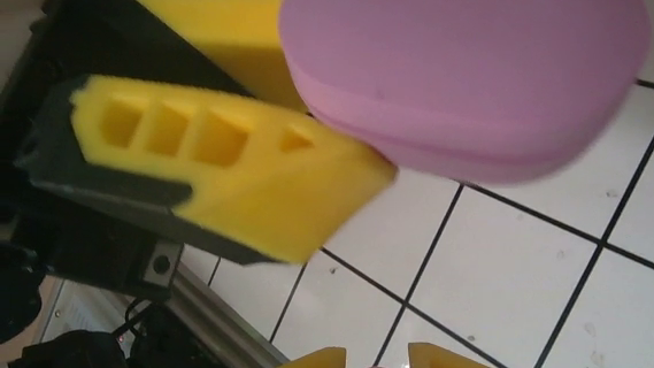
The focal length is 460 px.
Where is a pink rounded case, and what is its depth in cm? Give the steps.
Location: (478, 54)
Edge pixels: (280, 22), (632, 81)
Apparent span = √((632 − 280)² + (81 − 22)²) = 357 px
Actual span ≈ 5.5 cm
Distance from the camera = focal length × actual span / apparent span = 460 × 5.5 / 357 = 7.1 cm
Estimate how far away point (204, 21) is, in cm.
10.7
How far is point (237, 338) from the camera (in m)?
0.421
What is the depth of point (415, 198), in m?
0.348
